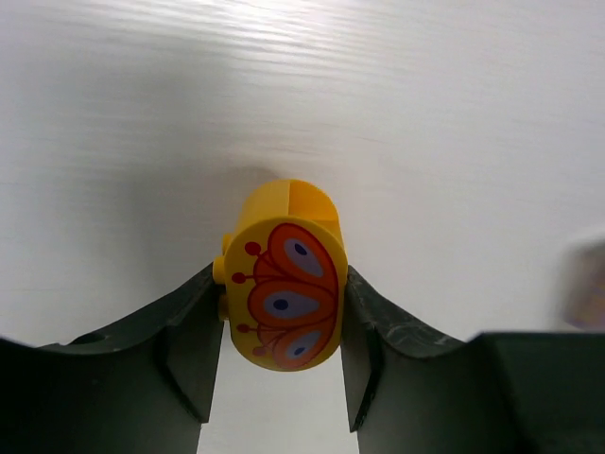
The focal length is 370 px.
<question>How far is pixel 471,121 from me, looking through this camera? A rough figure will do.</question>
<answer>19 centimetres</answer>
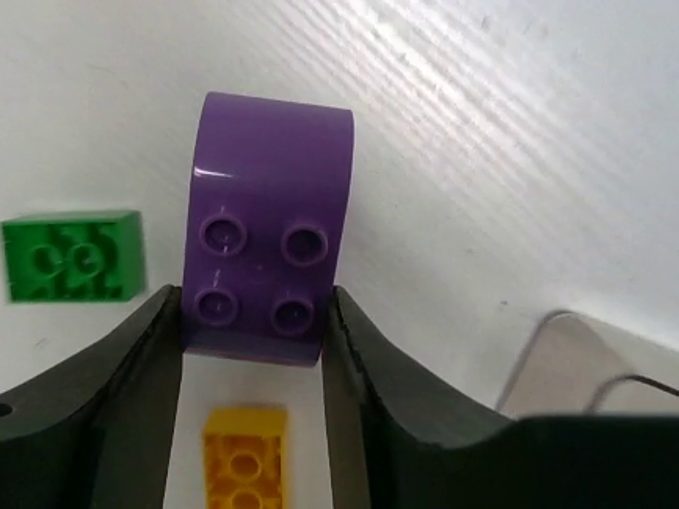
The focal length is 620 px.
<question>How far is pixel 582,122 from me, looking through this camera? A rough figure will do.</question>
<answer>22 centimetres</answer>
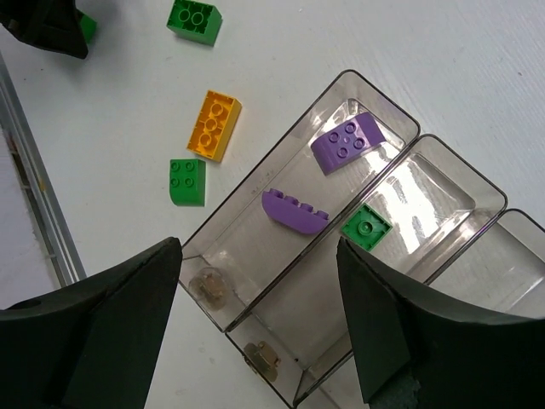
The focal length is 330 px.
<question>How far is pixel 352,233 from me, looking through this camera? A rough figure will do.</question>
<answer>30 centimetres</answer>
